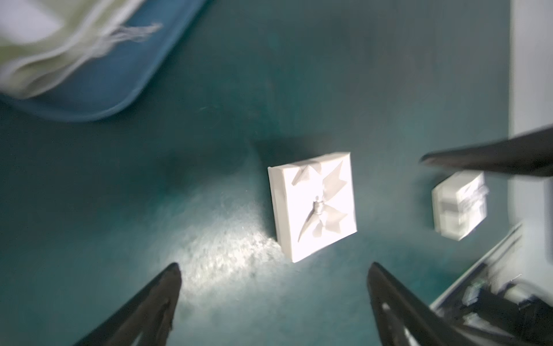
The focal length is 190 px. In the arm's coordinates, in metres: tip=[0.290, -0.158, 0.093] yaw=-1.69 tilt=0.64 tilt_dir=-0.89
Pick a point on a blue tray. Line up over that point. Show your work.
Blue tray: at (108, 82)
Where the gripper would land: (229, 226)
Offset right in the picture ≈ -0.079 m
Offset up in the picture ≈ 0.101 m
Picture right, in the arm's axes = (cos(yaw), sin(yaw)) = (cos(-1.69), sin(-1.69)) = (-0.119, -0.993)
Picture up, in the arm's axes = (-sin(yaw), cos(yaw)) = (0.993, -0.119)
Move = offset right × picture right + offset up × picture up = -0.079 × (-0.119, -0.993) + 0.101 × (0.993, -0.119) = (0.110, 0.066) m
Target = tip + move = (0.290, -0.158) + (0.110, 0.066) = (0.400, -0.092) m
Length of the move = √(0.110² + 0.066²) = 0.128 m
Lined up to begin with (within 0.02 m)? 0.128 ≥ 0.02, so no
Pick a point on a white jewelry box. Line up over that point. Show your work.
White jewelry box: at (312, 189)
Where the gripper would land: (229, 226)
Offset right in the picture ≈ 0.061 m
Offset up in the picture ≈ 0.031 m
Picture right, in the arm's axes = (cos(yaw), sin(yaw)) = (cos(-1.69), sin(-1.69)) = (-0.119, -0.993)
Picture up, in the arm's axes = (-sin(yaw), cos(yaw)) = (0.993, -0.119)
Move = offset right × picture right + offset up × picture up = 0.061 × (-0.119, -0.993) + 0.031 × (0.993, -0.119) = (0.024, -0.064) m
Target = tip + move = (0.290, -0.158) + (0.024, -0.064) = (0.314, -0.222) m
Length of the move = √(0.024² + (-0.064)²) = 0.068 m
Lined up to begin with (within 0.02 m)? 0.068 ≥ 0.02, so no
